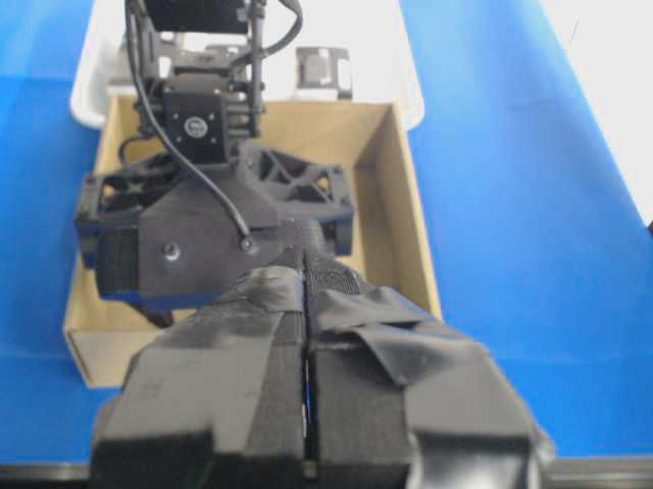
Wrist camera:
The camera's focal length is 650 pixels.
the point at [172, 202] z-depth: 27.8cm
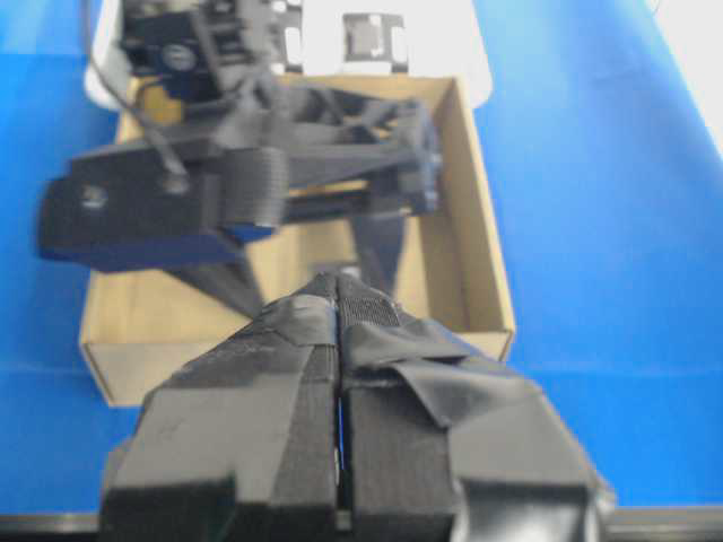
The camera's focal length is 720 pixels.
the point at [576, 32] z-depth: 64.7cm
